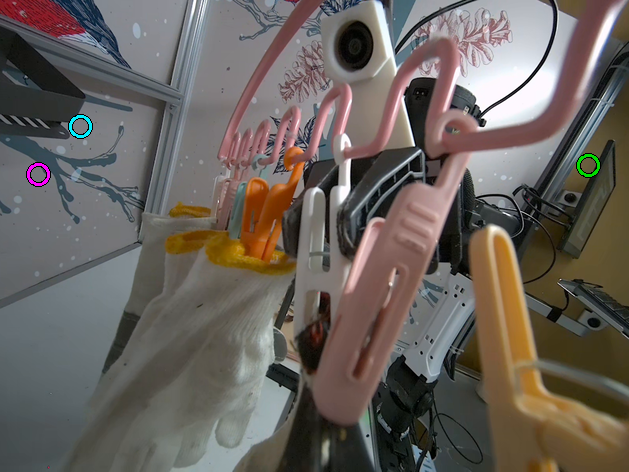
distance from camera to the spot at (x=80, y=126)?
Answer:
55.9 cm.
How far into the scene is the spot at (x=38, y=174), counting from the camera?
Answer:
51.8 cm.
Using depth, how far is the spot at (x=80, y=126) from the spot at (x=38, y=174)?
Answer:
11.9 cm.
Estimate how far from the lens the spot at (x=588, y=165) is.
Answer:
68.4 cm.
